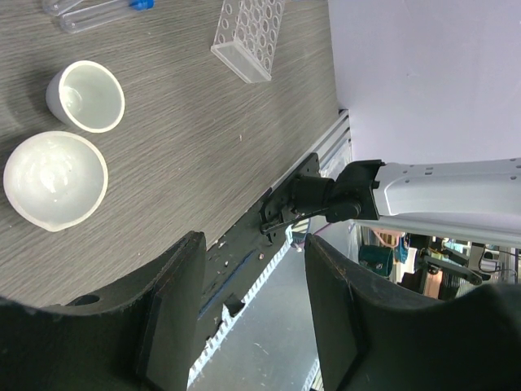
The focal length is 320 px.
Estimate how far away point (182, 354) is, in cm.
10.4
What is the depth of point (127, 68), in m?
0.27
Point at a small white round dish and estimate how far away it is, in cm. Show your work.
Pixel: (54, 173)
Edges: (20, 214), (91, 143)
Apparent span = sqrt((91 - 20)^2 + (214 - 143)^2) = 100 px
Actual span ≈ 6.3 cm
Distance = focal length * actual span / apparent span = 320 * 6.3 / 100 = 20.2 cm
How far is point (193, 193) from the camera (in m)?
0.35
